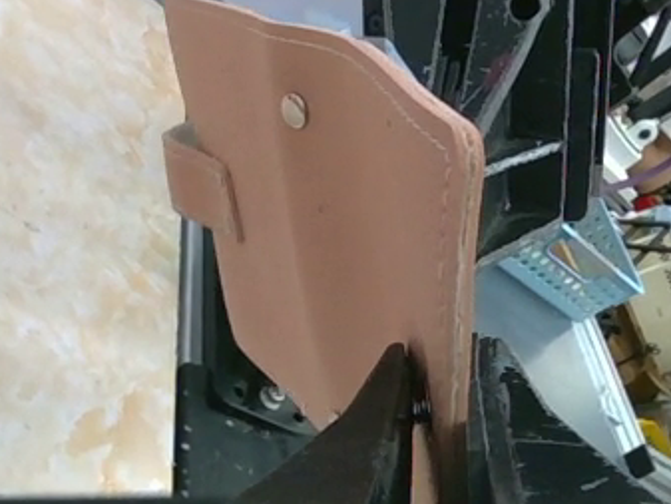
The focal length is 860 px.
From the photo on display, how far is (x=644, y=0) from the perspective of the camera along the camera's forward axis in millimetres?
291

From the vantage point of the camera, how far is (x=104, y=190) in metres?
0.481

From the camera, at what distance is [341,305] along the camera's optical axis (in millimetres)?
168

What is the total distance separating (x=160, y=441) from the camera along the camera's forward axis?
40.5cm

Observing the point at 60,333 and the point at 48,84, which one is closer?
the point at 60,333

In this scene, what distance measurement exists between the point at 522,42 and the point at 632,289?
0.728m

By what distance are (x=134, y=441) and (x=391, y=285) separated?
0.278 metres

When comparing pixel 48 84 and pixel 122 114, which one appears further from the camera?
pixel 122 114

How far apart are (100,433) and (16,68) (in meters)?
0.218

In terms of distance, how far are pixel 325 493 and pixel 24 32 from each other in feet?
1.593

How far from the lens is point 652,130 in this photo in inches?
56.26

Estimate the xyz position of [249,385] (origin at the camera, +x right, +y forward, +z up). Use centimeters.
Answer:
(-4.3, 45.7, -6.9)

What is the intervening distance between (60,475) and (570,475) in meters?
0.305

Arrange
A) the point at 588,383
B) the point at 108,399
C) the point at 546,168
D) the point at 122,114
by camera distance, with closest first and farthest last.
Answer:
the point at 546,168, the point at 108,399, the point at 122,114, the point at 588,383

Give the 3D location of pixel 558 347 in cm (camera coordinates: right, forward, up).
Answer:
(22.6, 84.9, -9.7)

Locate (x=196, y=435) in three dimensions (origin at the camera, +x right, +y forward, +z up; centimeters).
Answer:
(-6.4, 42.1, -8.7)

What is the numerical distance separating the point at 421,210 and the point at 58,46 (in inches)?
17.87

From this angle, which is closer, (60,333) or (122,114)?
(60,333)

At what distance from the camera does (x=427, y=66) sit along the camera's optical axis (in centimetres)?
21.5

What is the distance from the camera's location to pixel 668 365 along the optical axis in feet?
9.809

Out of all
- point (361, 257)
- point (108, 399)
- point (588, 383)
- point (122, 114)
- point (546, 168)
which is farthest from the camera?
point (588, 383)

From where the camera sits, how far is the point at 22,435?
0.355 metres

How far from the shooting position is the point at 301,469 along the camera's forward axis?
93 millimetres
